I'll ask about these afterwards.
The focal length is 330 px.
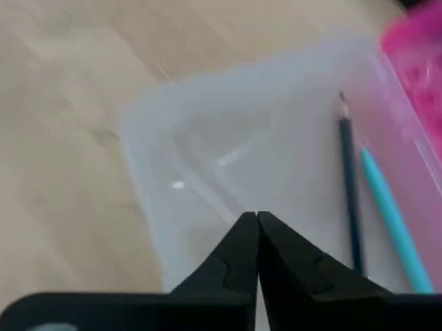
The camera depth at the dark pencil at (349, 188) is 17.4 centimetres.
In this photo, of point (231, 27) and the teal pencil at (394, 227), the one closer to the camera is the teal pencil at (394, 227).
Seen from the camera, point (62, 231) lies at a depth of 16.8 centimetres.
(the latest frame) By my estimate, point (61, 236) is 16.8 centimetres from the camera.
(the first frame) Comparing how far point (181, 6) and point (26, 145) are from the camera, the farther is point (181, 6).
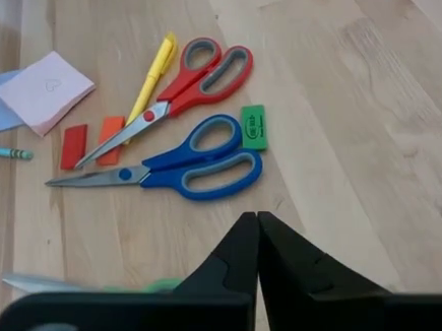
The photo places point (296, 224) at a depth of 24.5 centimetres.
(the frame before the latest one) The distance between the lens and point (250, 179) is 17.7 centimetres.
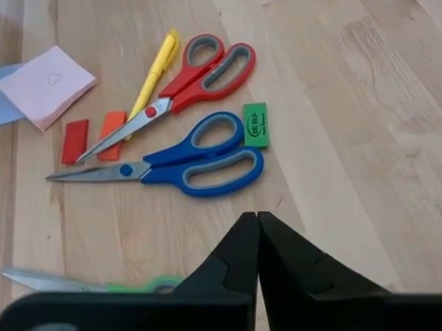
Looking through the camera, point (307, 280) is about 6.2 centimetres away.
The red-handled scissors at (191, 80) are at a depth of 31.3 centimetres.
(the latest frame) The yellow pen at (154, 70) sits 32.8 centimetres from the camera.
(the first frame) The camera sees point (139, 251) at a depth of 16.7 centimetres.
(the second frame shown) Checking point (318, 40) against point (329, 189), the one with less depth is point (329, 189).
